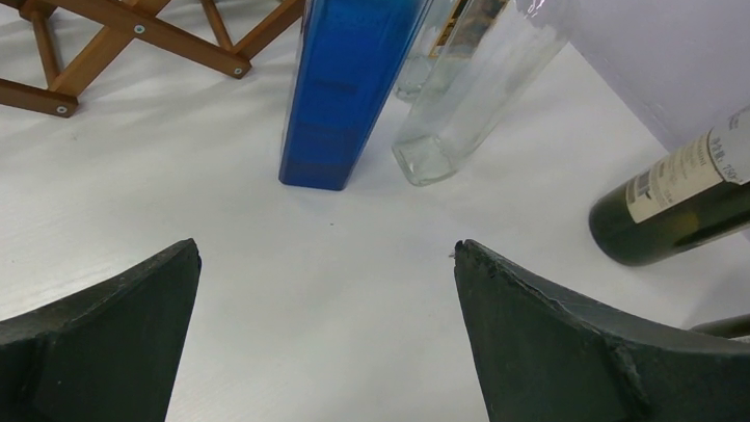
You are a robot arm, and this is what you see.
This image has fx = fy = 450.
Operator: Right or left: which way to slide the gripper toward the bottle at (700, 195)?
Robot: right
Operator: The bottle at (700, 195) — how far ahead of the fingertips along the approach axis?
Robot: 0.125 meters
